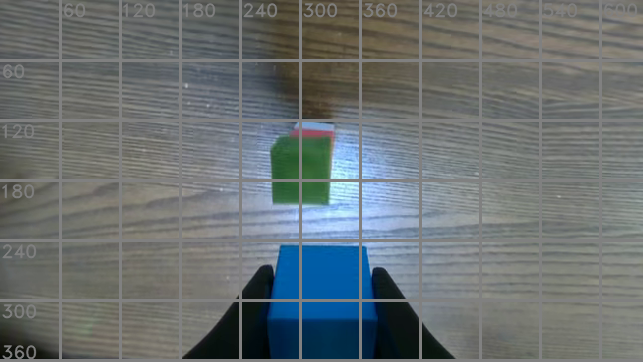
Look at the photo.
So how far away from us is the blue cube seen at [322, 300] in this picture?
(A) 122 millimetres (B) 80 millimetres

B

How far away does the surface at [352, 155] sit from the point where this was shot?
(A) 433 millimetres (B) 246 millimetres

B

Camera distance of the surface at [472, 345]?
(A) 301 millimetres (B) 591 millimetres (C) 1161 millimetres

A

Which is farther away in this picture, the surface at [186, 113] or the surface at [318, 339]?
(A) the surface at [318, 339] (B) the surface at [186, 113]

B

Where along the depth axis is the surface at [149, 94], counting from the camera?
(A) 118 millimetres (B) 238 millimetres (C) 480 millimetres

B

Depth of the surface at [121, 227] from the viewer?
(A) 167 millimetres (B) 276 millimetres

B

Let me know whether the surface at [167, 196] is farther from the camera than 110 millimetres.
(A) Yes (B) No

A

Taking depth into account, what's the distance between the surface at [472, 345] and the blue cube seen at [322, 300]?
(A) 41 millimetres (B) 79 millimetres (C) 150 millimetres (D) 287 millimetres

D

